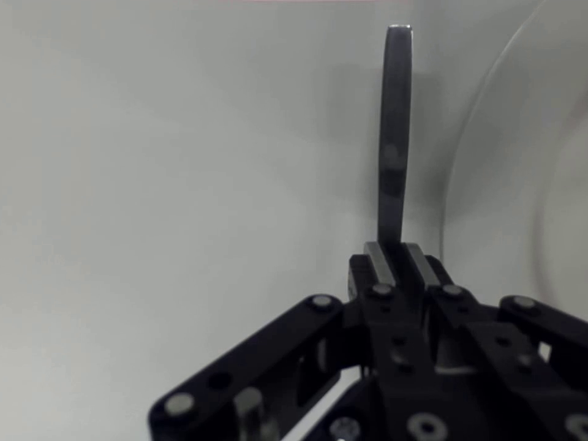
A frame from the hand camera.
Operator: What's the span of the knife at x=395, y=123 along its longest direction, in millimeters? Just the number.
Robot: 84
